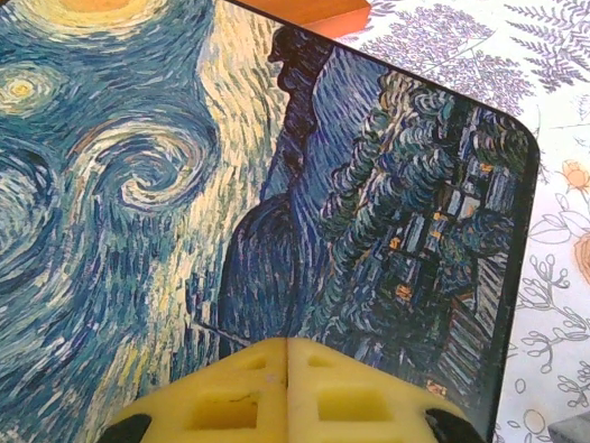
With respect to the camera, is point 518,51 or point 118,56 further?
point 518,51

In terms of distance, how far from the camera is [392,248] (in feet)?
0.39

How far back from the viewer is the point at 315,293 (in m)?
0.11

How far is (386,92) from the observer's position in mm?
141

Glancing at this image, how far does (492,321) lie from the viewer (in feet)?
0.36

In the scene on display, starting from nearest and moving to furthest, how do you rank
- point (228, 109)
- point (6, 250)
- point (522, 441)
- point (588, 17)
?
point (6, 250)
point (228, 109)
point (522, 441)
point (588, 17)

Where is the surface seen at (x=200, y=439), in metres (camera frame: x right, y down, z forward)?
(-0.013, 0.030, 0.060)

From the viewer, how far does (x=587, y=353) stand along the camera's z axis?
0.666 ft

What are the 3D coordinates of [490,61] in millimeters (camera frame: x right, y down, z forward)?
(131, -107, 290)

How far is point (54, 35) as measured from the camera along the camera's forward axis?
0.13 metres

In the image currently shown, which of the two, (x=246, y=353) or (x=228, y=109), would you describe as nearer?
(x=246, y=353)

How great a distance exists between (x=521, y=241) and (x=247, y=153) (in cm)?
8.0

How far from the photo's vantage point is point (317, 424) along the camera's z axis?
0.06 metres

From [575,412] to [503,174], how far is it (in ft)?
0.41

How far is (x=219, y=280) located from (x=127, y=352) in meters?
0.03

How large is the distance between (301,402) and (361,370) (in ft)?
0.05

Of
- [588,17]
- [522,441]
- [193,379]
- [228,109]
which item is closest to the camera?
[193,379]

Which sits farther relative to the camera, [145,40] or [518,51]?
[518,51]

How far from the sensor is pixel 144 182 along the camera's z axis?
117mm

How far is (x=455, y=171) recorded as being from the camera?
130 mm

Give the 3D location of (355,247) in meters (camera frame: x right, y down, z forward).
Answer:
(0.016, 0.007, 0.117)

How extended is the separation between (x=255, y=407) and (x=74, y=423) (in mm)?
49
